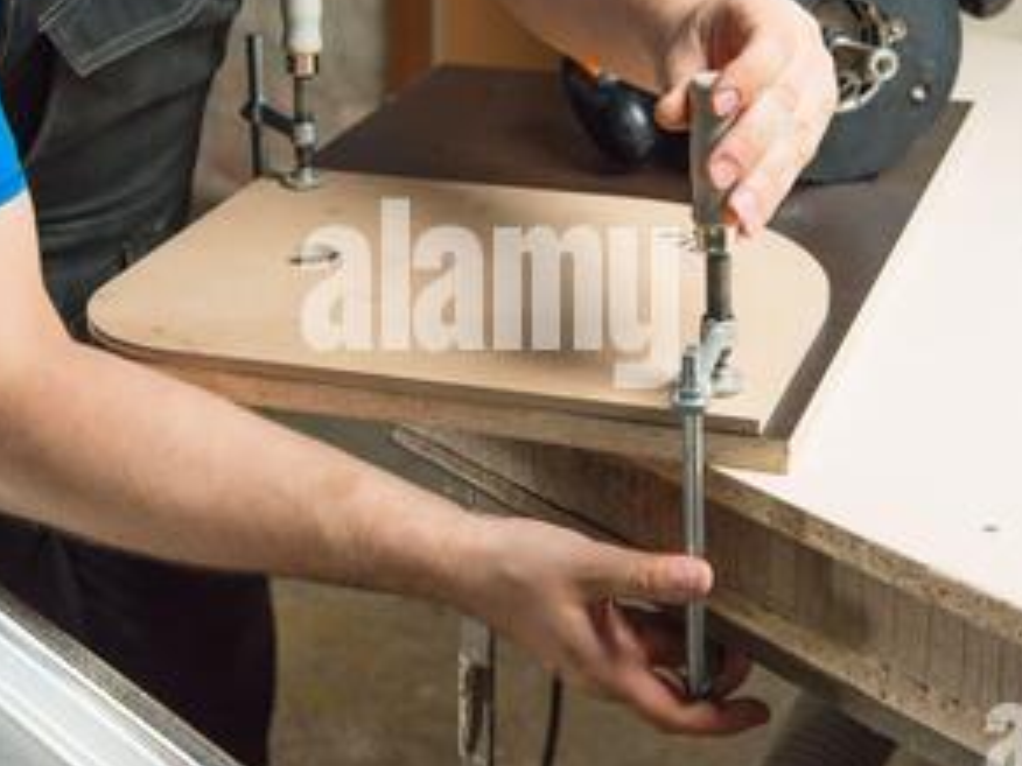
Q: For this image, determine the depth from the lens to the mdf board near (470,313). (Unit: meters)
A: Around 1.736m.
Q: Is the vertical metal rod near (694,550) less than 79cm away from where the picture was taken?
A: Nope
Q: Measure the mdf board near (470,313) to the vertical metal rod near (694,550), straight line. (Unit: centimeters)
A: My estimate is 22.3cm.
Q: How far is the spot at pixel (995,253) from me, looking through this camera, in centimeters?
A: Maybe 184.6cm.
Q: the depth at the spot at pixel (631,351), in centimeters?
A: Its depth is about 168.9cm.
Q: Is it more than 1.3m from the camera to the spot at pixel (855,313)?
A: Yep
